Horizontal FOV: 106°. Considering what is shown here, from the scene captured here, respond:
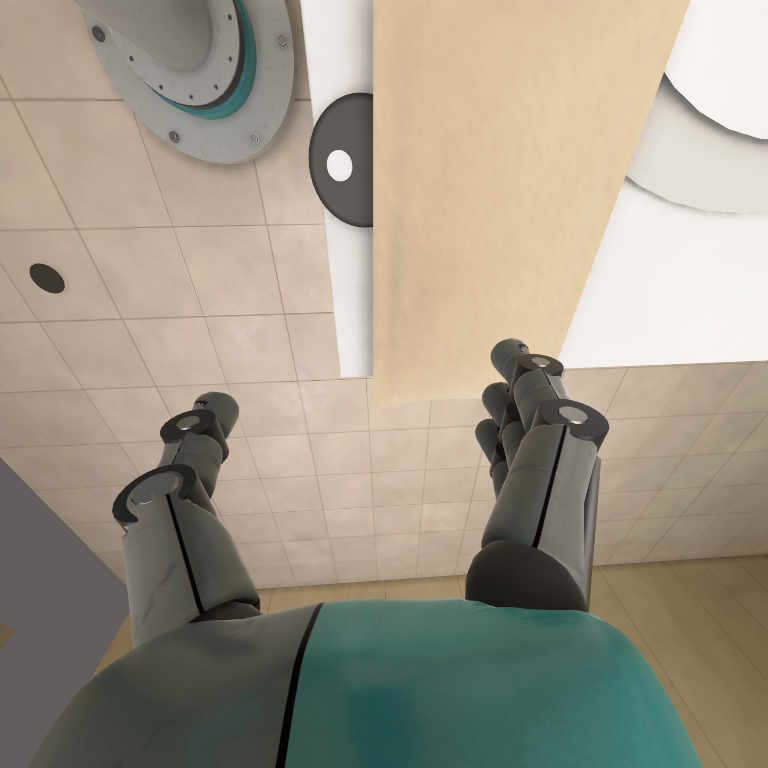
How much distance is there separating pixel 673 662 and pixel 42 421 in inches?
146.49

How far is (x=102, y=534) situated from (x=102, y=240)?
1764 millimetres

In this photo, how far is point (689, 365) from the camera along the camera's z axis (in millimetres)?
1341

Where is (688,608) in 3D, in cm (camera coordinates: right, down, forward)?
(214.8, 158.3, 204.4)

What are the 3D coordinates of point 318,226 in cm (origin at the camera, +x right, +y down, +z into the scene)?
(-21.8, -52.4, 96.4)

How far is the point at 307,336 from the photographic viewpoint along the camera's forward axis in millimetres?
1163

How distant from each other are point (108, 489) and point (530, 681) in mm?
2192

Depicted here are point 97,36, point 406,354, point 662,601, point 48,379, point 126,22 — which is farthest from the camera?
point 662,601

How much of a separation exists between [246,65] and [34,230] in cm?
86.4

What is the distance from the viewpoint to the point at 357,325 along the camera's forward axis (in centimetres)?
24.8

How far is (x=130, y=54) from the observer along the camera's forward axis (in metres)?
0.647

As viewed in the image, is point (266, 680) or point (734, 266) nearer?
point (266, 680)

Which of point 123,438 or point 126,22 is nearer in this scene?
point 126,22

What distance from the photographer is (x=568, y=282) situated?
0.215 metres

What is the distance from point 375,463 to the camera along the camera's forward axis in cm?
155.9

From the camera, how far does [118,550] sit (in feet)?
6.019

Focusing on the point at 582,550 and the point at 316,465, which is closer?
the point at 582,550

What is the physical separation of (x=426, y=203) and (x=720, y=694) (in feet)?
10.207

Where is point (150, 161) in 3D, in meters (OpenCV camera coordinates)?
(-0.687, -0.655, 0.853)

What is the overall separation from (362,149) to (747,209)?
28.4cm

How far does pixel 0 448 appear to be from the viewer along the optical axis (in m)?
1.366

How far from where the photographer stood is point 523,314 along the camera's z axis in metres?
0.220

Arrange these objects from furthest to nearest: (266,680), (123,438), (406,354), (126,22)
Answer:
1. (123,438)
2. (126,22)
3. (406,354)
4. (266,680)
